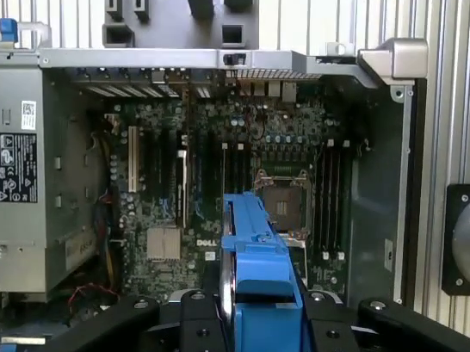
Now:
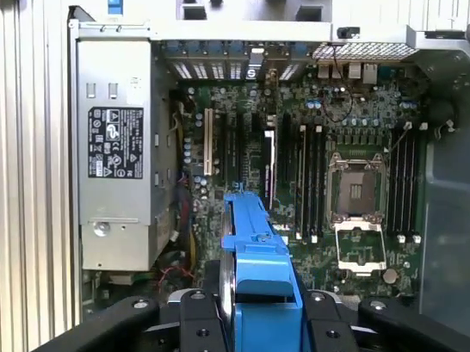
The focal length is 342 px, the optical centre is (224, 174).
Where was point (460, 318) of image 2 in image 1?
hidden
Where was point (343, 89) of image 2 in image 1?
[265, 106]
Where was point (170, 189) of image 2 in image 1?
[87, 208]
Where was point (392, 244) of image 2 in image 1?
[318, 260]
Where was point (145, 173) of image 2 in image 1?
[40, 197]
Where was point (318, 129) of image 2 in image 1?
[240, 147]
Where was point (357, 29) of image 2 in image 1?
[243, 56]
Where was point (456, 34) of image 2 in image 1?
[348, 60]
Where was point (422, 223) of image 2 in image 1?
[347, 239]
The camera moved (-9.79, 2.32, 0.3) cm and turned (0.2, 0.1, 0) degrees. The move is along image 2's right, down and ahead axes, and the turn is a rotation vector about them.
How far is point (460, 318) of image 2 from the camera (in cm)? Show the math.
Same point in image 1: hidden, so can't triangulate
Depth by eye ≈ 37.8 cm
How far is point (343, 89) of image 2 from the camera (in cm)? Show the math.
Same point in image 1: (265, 106)
Lens distortion: small
Corrected for the turn = (265, 106) rotated by (-0.2, -0.1, 0) degrees = (264, 107)
Shift in x = 264 - 343 = -79 px
Pixels from centre = 264 - 224 = 40 px
Depth = (focal length · move right - pixels from centre · move ahead) / shift = (342 · (-9.79) - 40 · 0.3) / (-79) = (-3348.18 - 12) / (-79) = -3360.18 / (-79) = 42.5 cm
